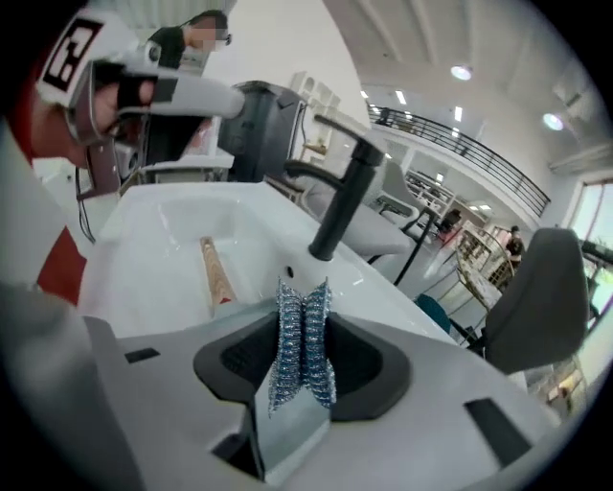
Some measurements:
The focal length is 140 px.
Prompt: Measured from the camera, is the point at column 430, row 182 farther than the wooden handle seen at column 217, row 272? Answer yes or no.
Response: yes

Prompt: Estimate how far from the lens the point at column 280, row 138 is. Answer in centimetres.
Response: about 94.7 centimetres

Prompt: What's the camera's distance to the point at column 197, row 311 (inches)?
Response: about 7.8 inches

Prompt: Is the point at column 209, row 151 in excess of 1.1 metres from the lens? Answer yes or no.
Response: no

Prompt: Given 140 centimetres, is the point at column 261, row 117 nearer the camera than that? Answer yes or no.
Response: yes

